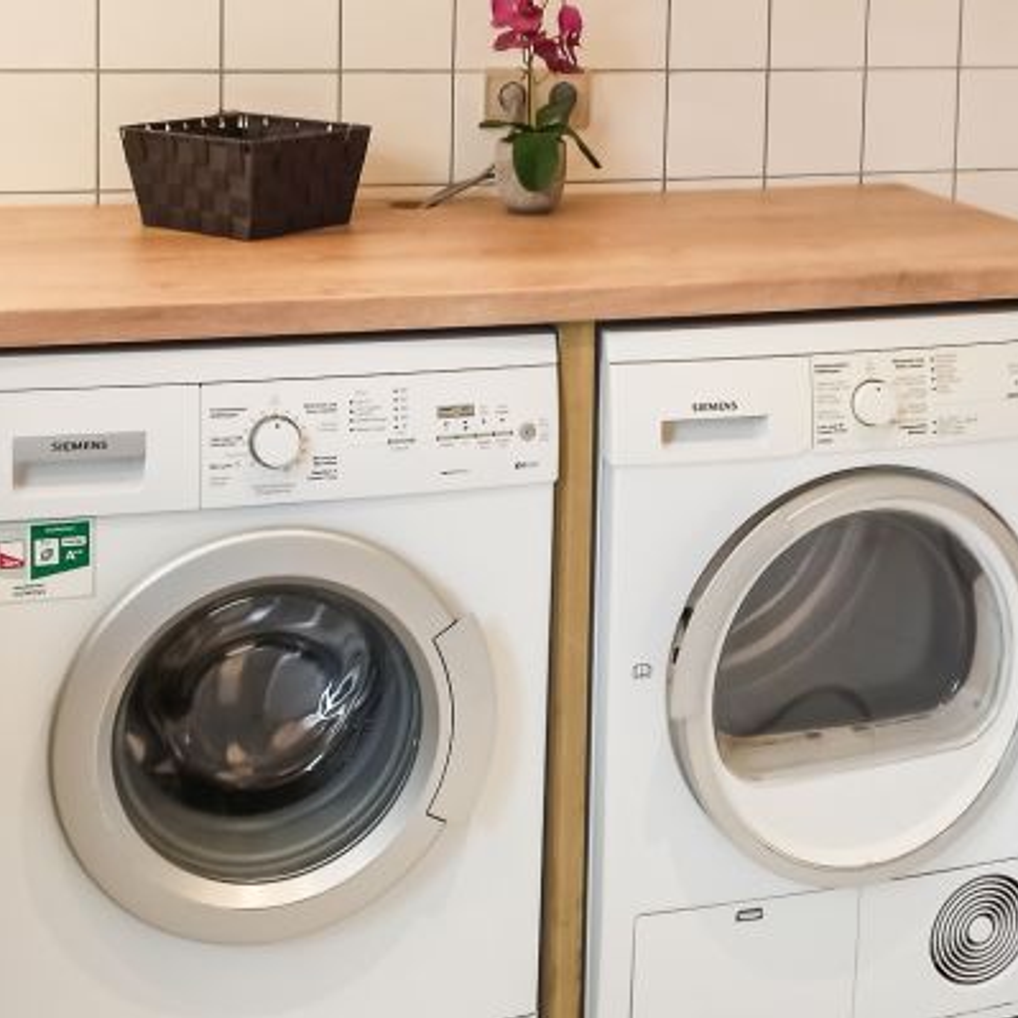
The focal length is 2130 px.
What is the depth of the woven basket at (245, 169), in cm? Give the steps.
Opposite edges: (124, 158), (361, 180)
Physical size ≈ 26.7 cm
Size in the image = sqrt((361 - 124)^2 + (180 - 158)^2) = 238 px
Distance = focal length * physical size / size in the image = 2130 * 26.7 / 238 = 239.0 cm
